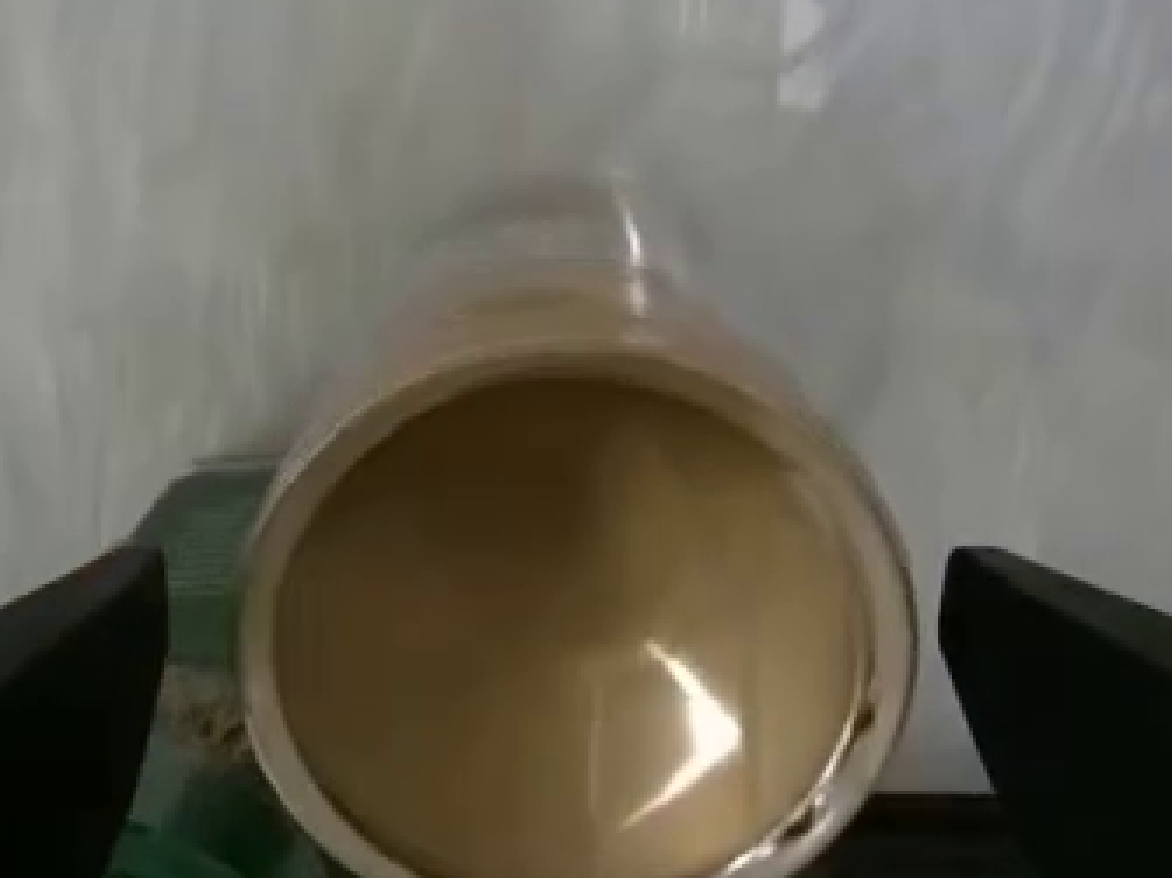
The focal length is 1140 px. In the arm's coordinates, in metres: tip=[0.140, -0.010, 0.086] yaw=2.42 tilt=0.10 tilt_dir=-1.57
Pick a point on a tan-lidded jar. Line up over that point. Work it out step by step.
Tan-lidded jar: pixel (561, 627)
Spot straight below the gripper: (561, 592)
Gap right in the image ≈ -0.001 m
Gap up in the image ≈ -0.001 m
Image right, in the arm's axes = (cos(yaw), sin(yaw)) = (cos(2.42), sin(2.42)) = (-0.751, 0.661)
Image up, in the arm's axes = (-sin(yaw), cos(yaw)) = (-0.661, -0.751)
Move = gap right * image right + gap up * image up = -0.001 * (-0.751, 0.661) + (-0.001) * (-0.661, -0.751) = (0.001, 0.000) m
New position = tip + move = (0.140, -0.010) + (0.001, 0.000) = (0.141, -0.010) m
Length of the move = sqrt(0.001^2 + 0.000^2) = 0.001 m
Lined up before moving (within 0.02 m)? 0.001 < 0.02, so yes
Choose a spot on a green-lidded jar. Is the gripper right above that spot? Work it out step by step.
Green-lidded jar: pixel (180, 876)
Spot straight below the gripper: (561, 592)
Gap right in the image ≈ -0.039 m
Gap up in the image ≈ -0.029 m
Image right, in the arm's axes = (cos(yaw), sin(yaw)) = (cos(2.42), sin(2.42)) = (-0.751, 0.661)
Image up, in the arm's axes = (-sin(yaw), cos(yaw)) = (-0.661, -0.751)
Move = gap right * image right + gap up * image up = -0.039 * (-0.751, 0.661) + (-0.029) * (-0.661, -0.751) = (0.048, -0.004) m
New position = tip + move = (0.140, -0.010) + (0.048, -0.004) = (0.188, -0.014) m
Length of the move = sqrt(0.048^2 + (-0.004)^2) = 0.048 m
Lined up (within 0.02 m)? 0.048 >= 0.02, so no
